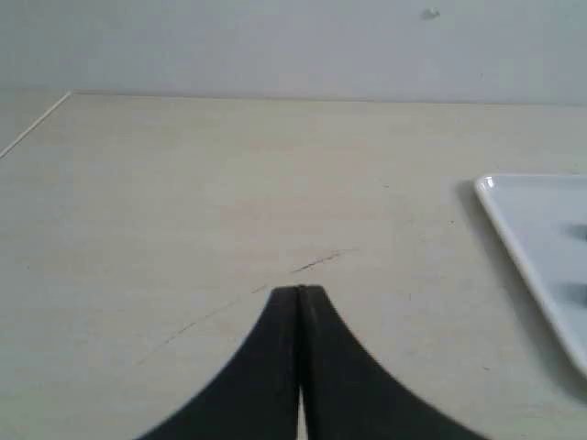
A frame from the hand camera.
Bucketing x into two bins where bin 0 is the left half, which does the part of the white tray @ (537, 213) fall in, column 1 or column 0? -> column 1
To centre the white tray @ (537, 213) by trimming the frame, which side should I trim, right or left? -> left
